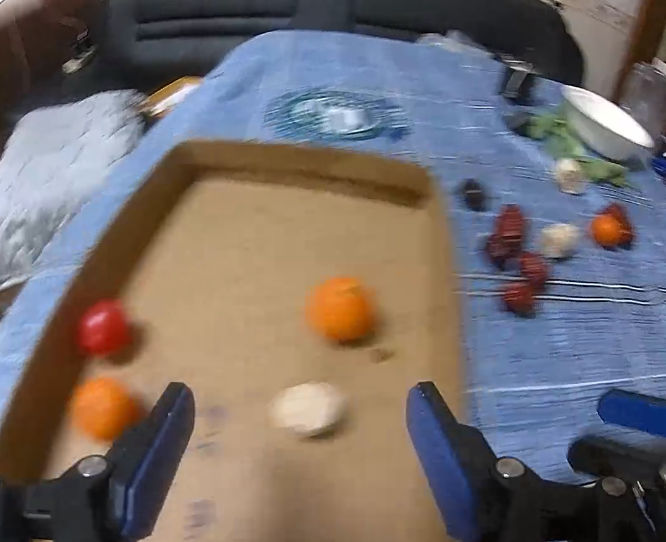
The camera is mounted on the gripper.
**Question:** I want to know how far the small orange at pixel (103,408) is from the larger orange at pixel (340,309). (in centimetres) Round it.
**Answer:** It's about 13 cm.

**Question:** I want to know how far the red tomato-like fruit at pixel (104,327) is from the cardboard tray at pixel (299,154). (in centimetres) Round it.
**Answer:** It's about 18 cm.

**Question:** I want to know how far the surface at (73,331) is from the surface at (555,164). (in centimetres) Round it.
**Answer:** It's about 48 cm.

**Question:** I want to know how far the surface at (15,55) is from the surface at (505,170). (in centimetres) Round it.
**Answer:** It's about 149 cm.

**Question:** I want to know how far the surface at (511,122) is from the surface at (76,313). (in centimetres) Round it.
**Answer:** It's about 48 cm.

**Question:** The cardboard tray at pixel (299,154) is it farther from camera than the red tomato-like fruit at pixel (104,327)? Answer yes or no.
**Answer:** yes

